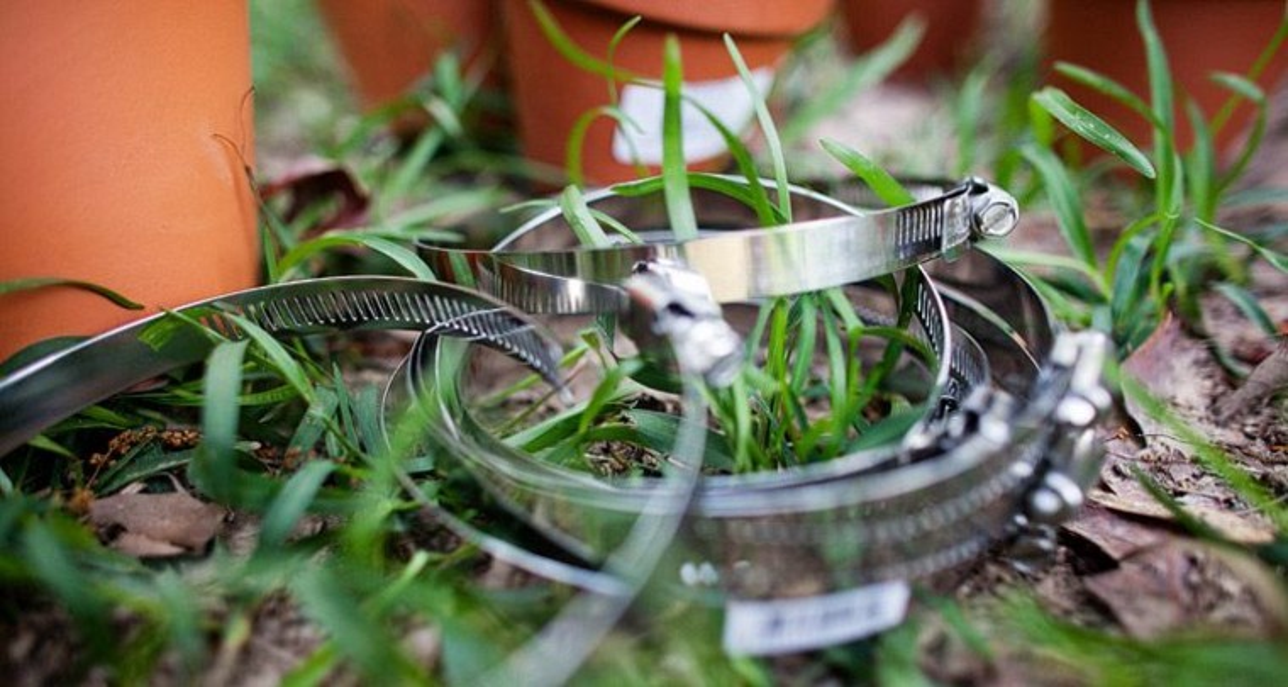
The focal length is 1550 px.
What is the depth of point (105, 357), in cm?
30.1
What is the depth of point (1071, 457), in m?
0.260
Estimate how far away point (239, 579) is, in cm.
26.1
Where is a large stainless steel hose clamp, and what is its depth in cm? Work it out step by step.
Location: (844, 496)
Endpoints: (412, 374), (1099, 409)
Size in pixels = sqrt((1099 - 412)**2 + (409 - 374)**2) = 688 px
Physical size ~ 11.6 cm
Distance from the camera = focal length * physical size / size in pixels = 1550 * 11.6 / 688 = 26.1 cm
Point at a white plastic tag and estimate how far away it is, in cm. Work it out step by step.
Location: (812, 619)
Endpoints: (724, 635), (907, 603)
Size in pixels = sqrt((907 - 724)**2 + (635 - 603)**2) = 186 px
Physical size ~ 2.9 cm
Distance from the camera = focal length * physical size / size in pixels = 1550 * 2.9 / 186 = 24.2 cm
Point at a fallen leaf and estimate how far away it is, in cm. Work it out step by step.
Location: (1188, 591)
Endpoints: (1085, 584), (1283, 597)
Size in pixels = sqrt((1283 - 1085)**2 + (597 - 584)**2) = 198 px
Physical size ~ 3.4 cm
Distance from the camera = focal length * physical size / size in pixels = 1550 * 3.4 / 198 = 26.6 cm
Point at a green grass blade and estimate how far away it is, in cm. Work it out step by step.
Location: (675, 146)
Endpoints: (668, 34), (682, 240)
Size in pixels = sqrt((682 - 668)**2 + (240 - 34)**2) = 206 px
Physical size ~ 4.1 cm
Distance from the camera = focal length * physical size / size in pixels = 1550 * 4.1 / 206 = 30.8 cm
